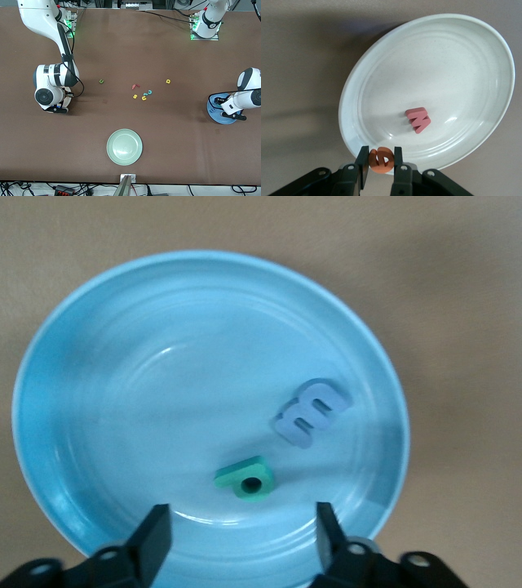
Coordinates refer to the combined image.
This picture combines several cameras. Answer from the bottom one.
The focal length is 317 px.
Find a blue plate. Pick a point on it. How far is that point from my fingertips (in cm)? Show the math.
Where the fingertips would meet: pixel (243, 515), depth ≈ 16.4 cm
Blue plate: pixel (98, 343), depth ≈ 15.7 cm
Ahead = object depth − fingertip depth = 15.7 − 16.4 = -0.7 cm
Right of the fingertips ≈ -7.2 cm
Down from the fingertips ≈ -8.8 cm
Straight-line distance = √(ahead² + right² + down²) = √((-0.7)² + (-7.2)² + (-8.8)²) = 11.4 cm
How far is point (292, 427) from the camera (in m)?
0.170
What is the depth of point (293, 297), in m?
0.142
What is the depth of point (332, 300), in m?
0.132
